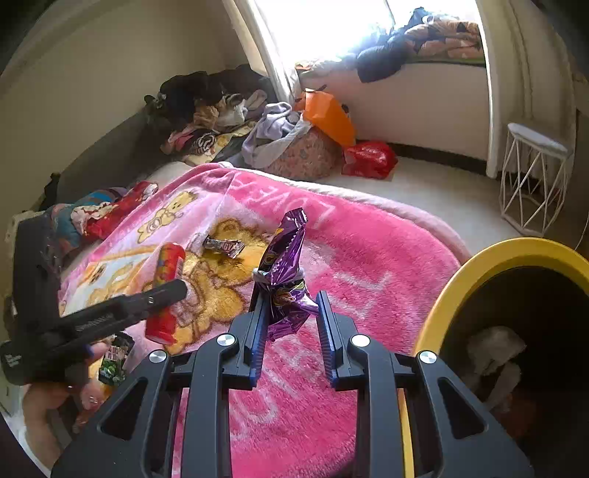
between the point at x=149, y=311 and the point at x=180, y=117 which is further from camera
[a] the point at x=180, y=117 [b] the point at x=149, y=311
a
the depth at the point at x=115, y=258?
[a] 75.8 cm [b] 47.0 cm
b
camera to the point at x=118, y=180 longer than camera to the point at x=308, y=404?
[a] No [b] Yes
b
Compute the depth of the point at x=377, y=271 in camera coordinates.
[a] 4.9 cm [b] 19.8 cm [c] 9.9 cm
b
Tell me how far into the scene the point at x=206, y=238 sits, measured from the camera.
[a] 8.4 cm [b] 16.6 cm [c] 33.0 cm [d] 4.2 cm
c
